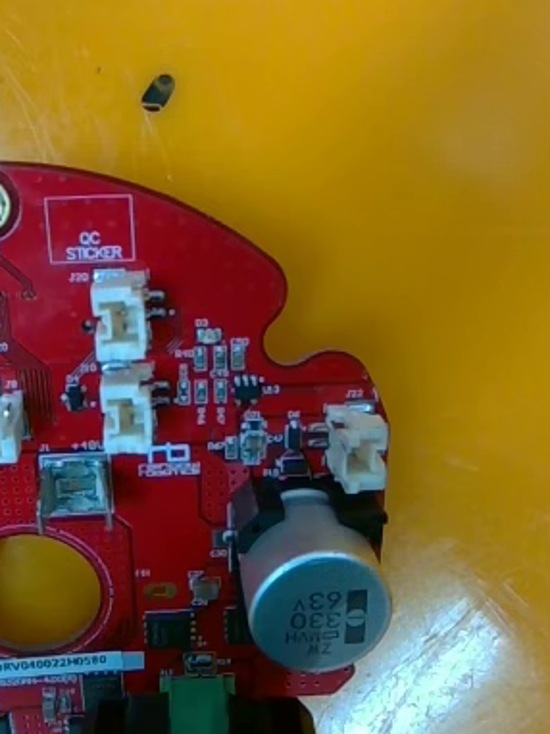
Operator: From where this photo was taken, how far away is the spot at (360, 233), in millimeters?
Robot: Maybe 100 mm.
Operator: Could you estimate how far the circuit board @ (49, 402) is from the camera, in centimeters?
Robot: Depth: 8.7 cm.
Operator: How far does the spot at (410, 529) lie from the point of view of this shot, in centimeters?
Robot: About 10.9 cm from the camera.
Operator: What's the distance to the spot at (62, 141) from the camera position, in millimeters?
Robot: Its depth is about 92 mm.
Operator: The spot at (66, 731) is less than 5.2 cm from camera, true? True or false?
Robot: false
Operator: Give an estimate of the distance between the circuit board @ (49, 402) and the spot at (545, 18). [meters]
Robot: Around 0.079 m.
